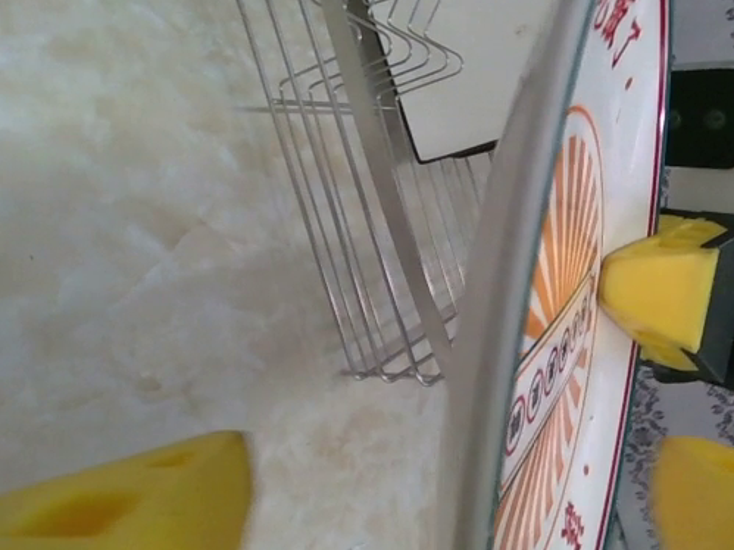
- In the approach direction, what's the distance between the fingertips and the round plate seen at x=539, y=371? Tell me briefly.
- 0.031 m forward.
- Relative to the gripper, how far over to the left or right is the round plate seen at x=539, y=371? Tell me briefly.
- 0.018 m right, more or less.
